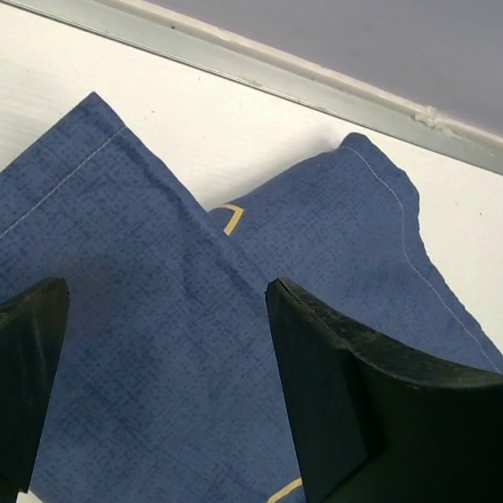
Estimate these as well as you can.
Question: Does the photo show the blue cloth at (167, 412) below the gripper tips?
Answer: yes

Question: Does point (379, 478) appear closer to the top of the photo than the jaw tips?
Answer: no

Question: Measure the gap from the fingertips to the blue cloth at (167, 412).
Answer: about 103 mm

